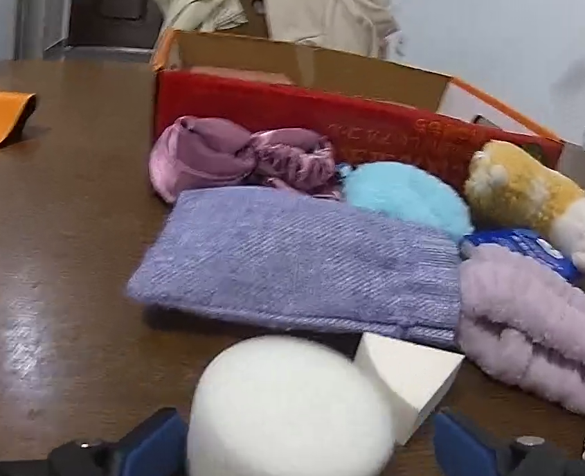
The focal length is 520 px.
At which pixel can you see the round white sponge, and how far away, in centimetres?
(289,437), 13 centimeters
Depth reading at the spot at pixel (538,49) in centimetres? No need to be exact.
approx. 114 centimeters
